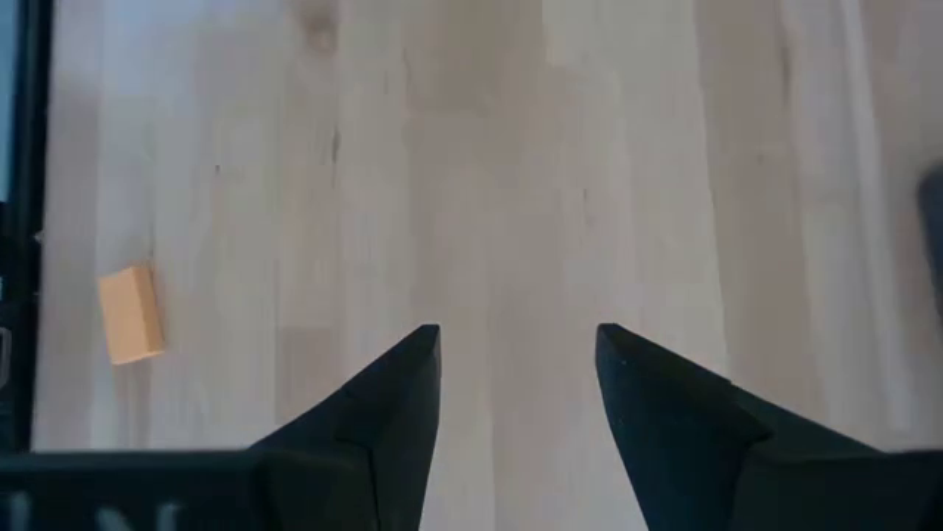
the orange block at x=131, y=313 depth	323 mm
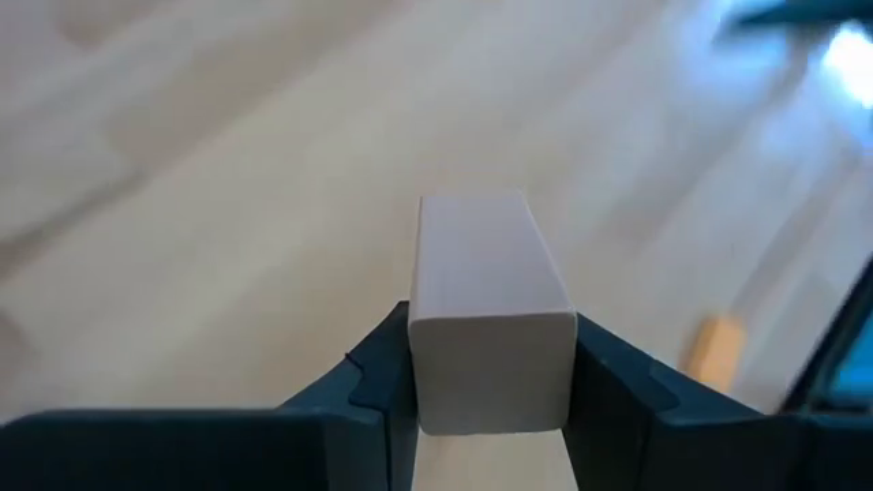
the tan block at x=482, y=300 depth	84 mm
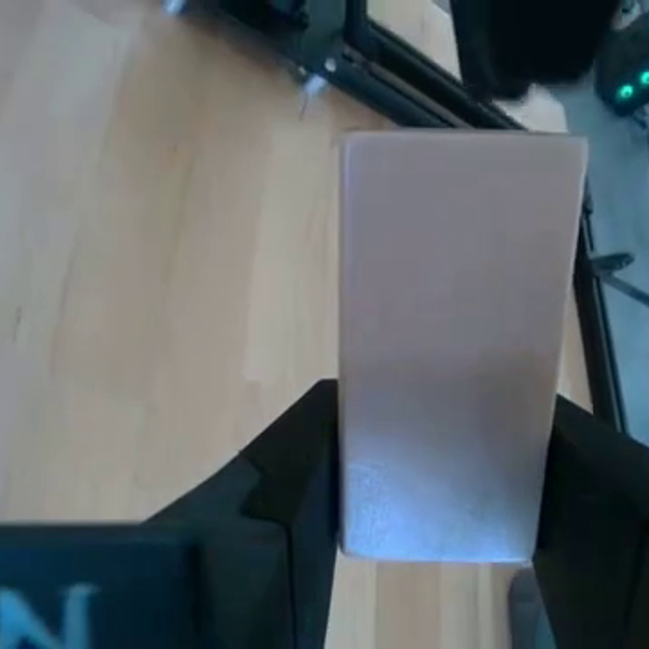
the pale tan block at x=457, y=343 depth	74 mm
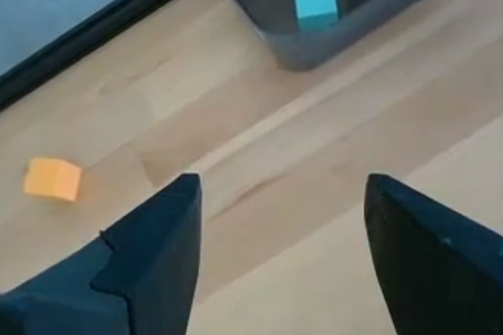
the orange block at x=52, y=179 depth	389 mm
